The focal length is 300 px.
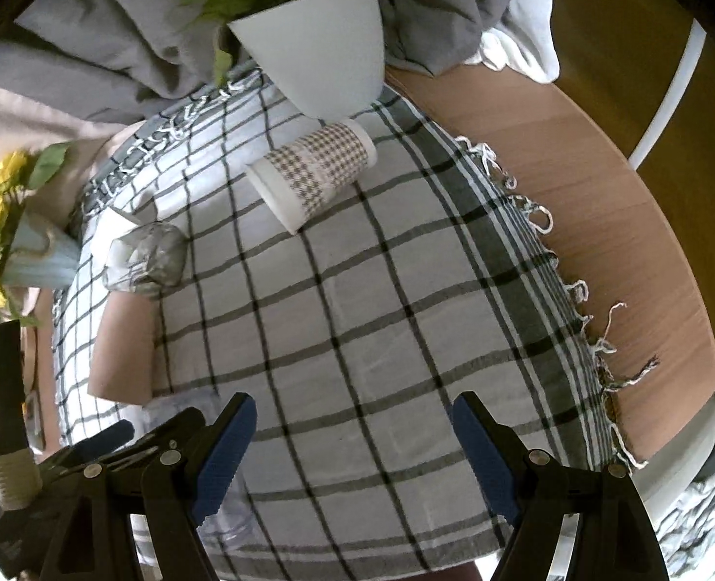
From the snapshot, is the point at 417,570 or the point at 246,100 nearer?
the point at 417,570

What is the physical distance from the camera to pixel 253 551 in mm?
176

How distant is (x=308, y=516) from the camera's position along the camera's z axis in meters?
0.180

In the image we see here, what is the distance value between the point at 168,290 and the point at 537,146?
1.331 feet

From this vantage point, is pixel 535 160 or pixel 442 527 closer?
pixel 442 527

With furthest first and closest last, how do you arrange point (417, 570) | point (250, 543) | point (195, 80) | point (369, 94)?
point (195, 80) → point (369, 94) → point (250, 543) → point (417, 570)

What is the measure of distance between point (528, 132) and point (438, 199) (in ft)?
0.459

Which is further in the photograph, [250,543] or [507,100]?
[507,100]

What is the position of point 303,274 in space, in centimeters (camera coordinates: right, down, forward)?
(-4.4, -1.3, 24.2)

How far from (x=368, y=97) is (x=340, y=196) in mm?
134

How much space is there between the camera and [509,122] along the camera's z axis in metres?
0.247

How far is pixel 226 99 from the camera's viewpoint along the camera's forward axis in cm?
35.7

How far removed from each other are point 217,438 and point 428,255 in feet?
0.617

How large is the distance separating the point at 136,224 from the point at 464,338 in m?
0.372

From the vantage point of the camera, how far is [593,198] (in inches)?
8.06

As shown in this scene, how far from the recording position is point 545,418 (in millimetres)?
165

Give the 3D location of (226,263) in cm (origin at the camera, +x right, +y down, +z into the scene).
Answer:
(-12.5, -2.7, 26.8)

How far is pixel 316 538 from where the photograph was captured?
0.566 ft

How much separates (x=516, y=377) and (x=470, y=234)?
0.364 ft

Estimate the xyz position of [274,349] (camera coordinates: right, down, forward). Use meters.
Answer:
(-0.065, 0.046, 0.228)

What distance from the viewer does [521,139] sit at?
0.782ft

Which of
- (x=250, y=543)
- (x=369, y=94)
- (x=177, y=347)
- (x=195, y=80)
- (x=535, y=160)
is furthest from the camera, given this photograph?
(x=195, y=80)

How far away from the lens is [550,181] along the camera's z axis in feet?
0.717
